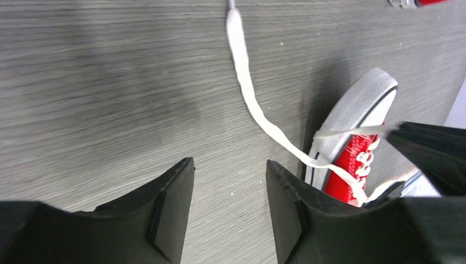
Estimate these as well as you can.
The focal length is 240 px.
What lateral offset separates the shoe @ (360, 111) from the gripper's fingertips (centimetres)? 11.2 centimetres to the right.
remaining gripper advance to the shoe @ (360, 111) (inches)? Approximately 2.4 inches.
